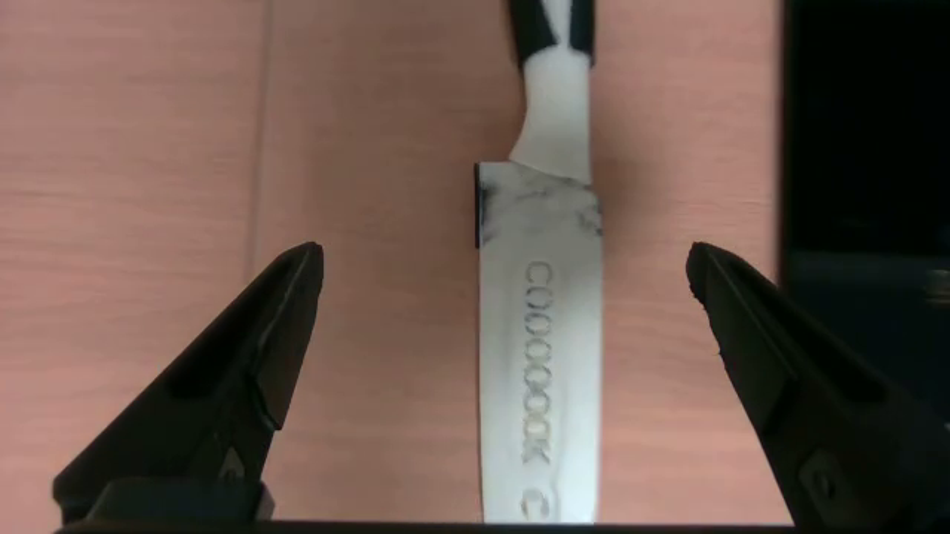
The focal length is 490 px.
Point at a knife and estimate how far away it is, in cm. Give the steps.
Location: (539, 206)
Edges: (479, 262), (601, 261)
Apparent size = sqrt((601 - 479)^2 + (262 - 261)^2) = 122 px
Actual size ≈ 4.6 cm
Depth = focal length * actual size / apparent size = 490 * 4.6 / 122 = 18.5 cm
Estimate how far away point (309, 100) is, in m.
0.20
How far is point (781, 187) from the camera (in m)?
0.20
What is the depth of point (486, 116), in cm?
20.0
